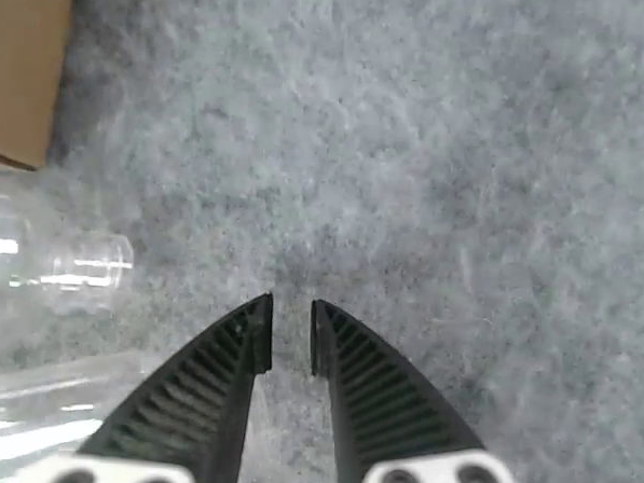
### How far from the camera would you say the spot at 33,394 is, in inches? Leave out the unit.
5.3

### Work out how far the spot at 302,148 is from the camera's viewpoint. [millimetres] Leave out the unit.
142

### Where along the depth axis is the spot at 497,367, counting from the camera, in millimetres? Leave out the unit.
142

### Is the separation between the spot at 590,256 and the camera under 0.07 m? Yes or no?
No

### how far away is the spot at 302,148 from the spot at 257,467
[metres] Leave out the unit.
0.091

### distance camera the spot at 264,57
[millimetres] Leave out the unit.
143

